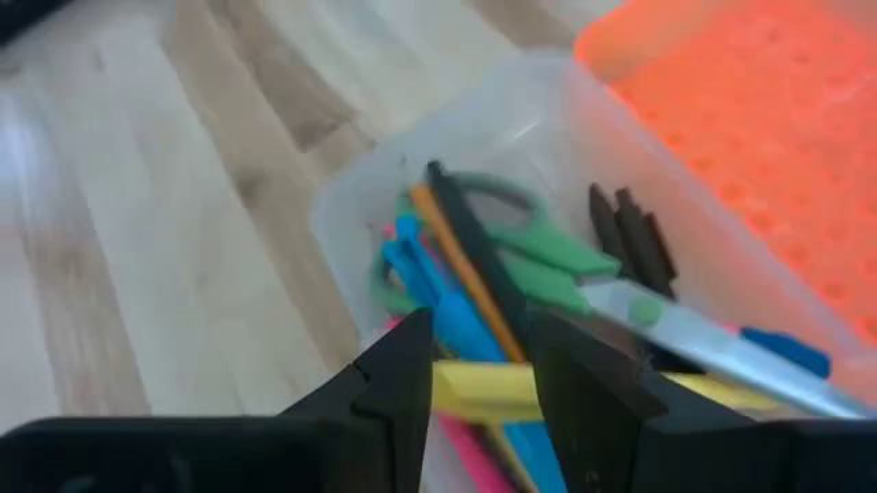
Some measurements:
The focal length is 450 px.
Q1. Does the hand's line of travel pass the orange pencil at a distance of 4 centimetres or less?
A1. yes

Q2. Along the approach axis only, how far from the fingertips to the orange pencil? Measure in centimeters. Number only.
A2. 7.1

